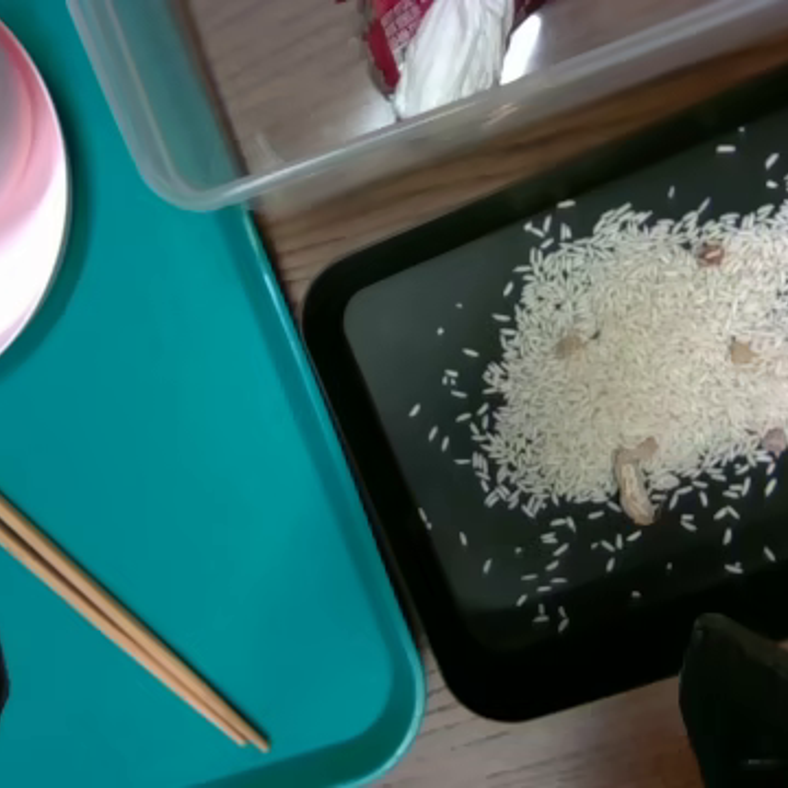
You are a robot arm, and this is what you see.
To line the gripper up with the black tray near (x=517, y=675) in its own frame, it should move 73 mm to the right and 158 mm down.
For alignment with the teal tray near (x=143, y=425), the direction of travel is left.
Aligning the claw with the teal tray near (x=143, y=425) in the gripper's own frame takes 90 mm to the left and 76 mm down.
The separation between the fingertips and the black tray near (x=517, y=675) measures 228 mm.
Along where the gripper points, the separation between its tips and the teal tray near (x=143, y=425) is 212 mm.
